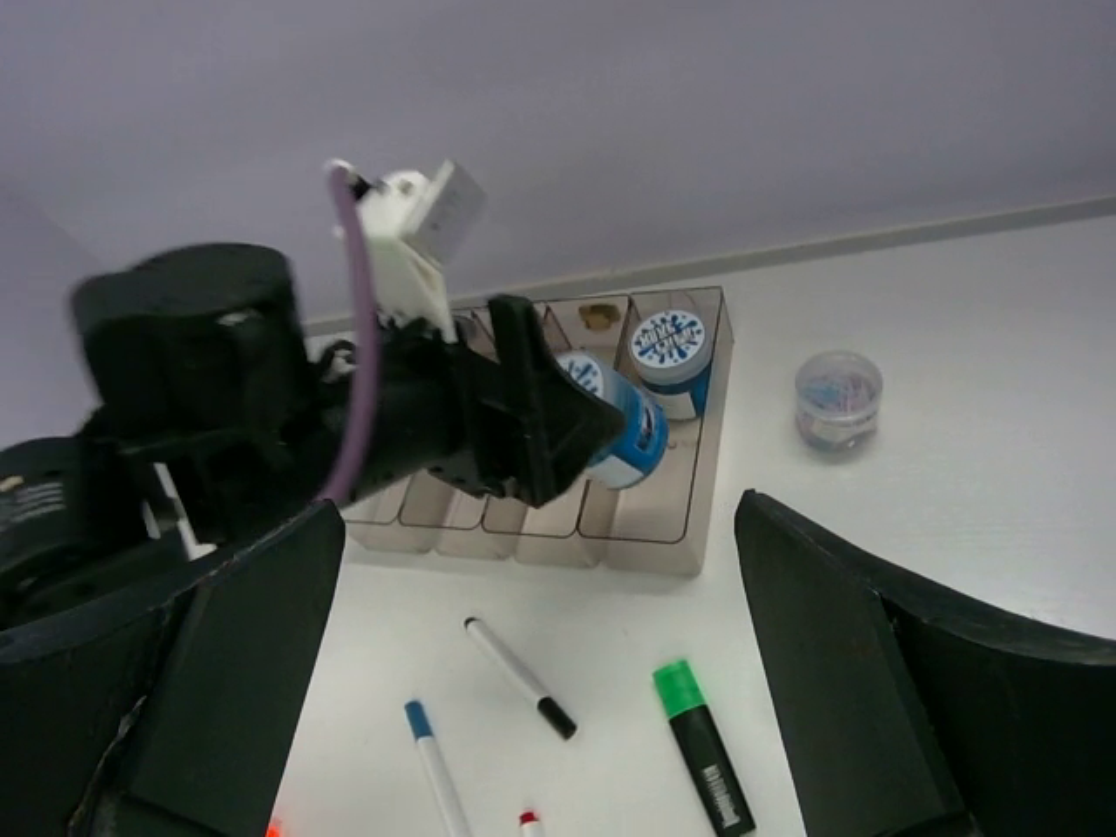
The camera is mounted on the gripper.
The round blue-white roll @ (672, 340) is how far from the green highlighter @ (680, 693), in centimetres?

About 25.5 cm.

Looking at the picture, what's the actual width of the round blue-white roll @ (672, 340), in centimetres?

About 5.7 cm.

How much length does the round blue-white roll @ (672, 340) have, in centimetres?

About 8.8 cm.

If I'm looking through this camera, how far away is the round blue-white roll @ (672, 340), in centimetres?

About 53.4 cm.

